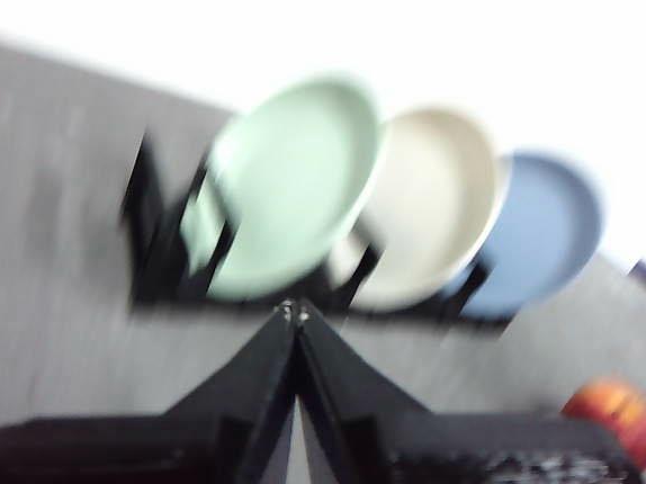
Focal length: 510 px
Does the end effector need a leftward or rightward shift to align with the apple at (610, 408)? right
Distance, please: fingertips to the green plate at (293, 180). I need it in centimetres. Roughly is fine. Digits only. 30
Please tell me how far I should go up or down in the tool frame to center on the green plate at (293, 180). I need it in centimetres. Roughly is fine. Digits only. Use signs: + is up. -5
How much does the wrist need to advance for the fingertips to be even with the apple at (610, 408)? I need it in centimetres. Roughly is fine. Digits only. 21
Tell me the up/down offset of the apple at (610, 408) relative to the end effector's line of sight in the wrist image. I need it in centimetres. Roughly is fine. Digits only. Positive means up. -22
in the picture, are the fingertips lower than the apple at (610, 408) no
